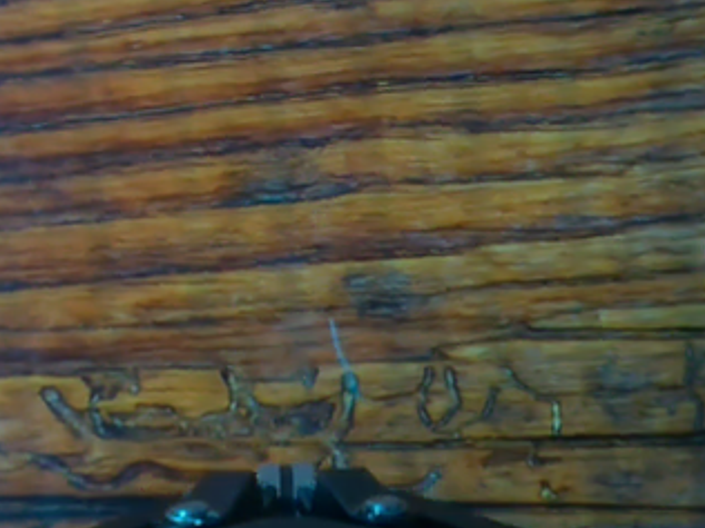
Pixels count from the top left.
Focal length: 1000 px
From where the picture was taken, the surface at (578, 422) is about 42.6 centimetres away.
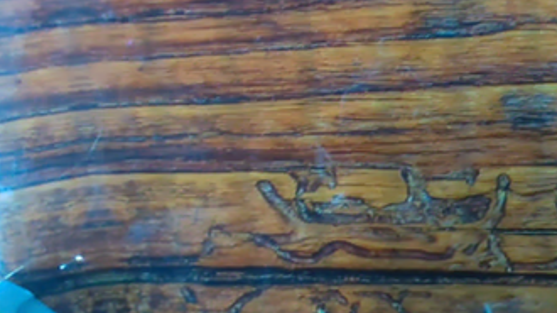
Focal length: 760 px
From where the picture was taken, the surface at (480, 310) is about 40.6 centimetres away.
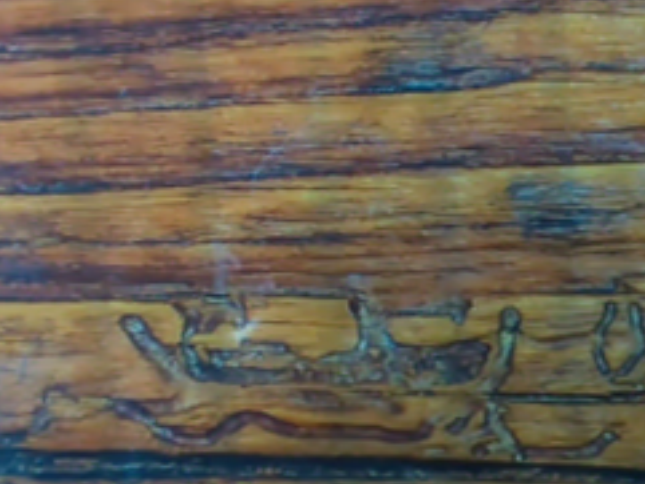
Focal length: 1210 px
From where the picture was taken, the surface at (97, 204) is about 40.4 centimetres away.
